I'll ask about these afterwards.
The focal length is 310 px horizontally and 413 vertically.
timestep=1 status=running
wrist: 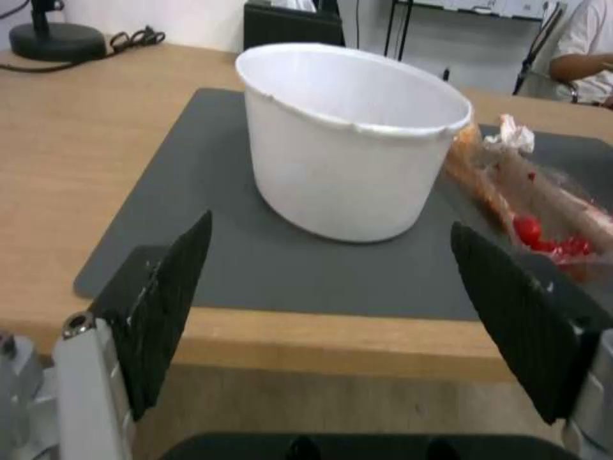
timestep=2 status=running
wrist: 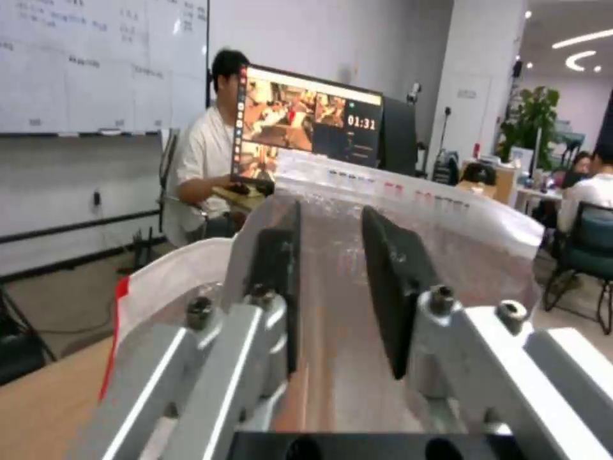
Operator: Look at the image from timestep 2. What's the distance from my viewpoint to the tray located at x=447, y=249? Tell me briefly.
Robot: 259 millimetres, roughly.
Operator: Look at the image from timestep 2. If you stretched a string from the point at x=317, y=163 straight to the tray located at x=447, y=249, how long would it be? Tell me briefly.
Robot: Roughly 134 millimetres in a straight line.
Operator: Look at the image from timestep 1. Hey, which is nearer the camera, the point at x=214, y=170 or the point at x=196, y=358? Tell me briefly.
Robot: Going with the point at x=196, y=358.
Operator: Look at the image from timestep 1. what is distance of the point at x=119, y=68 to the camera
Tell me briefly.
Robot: Roughly 562 millimetres.
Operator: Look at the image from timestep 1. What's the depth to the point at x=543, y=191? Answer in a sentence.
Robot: It's roughly 355 millimetres from the lens.
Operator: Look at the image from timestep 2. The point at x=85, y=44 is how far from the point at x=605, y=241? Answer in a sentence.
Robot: My estimate is 4061 millimetres.
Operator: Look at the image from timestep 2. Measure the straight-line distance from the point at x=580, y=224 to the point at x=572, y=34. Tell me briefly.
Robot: 3902 millimetres
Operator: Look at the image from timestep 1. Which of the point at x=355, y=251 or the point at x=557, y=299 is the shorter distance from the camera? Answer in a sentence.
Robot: That's the point at x=557, y=299.
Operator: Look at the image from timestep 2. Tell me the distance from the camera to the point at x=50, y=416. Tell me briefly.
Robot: 441 millimetres.
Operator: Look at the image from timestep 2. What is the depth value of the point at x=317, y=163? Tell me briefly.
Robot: About 310 millimetres from the camera.
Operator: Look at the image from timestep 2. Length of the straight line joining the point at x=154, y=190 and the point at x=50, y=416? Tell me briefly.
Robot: Looks like 2737 millimetres.
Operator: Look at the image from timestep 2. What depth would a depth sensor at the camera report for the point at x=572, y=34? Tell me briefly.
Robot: Looks like 4878 millimetres.
